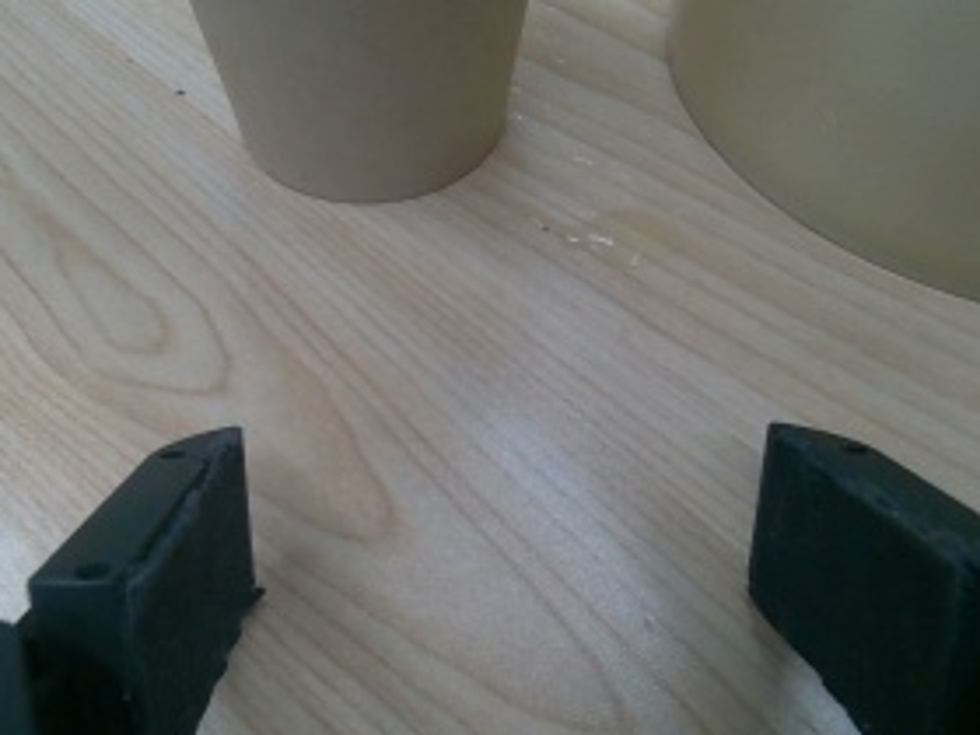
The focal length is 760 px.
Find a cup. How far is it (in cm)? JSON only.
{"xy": [372, 89], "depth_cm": 11.9}
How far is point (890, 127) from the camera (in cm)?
11.7
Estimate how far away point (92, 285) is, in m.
0.13
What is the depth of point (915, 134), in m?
0.12
